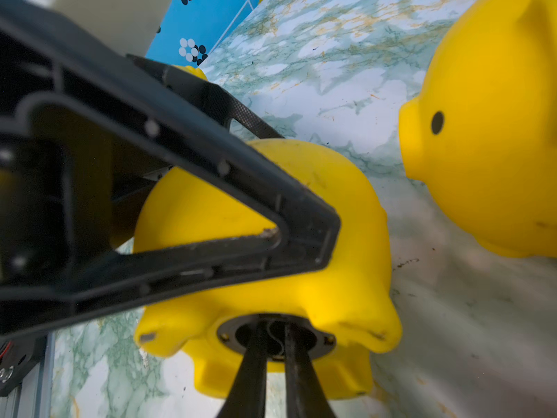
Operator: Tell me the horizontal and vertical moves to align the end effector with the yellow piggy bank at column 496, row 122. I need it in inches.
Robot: right: 2.7, up: 3.0
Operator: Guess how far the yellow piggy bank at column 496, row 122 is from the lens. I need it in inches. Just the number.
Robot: 2.8
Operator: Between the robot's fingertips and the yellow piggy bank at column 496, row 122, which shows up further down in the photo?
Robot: the robot's fingertips
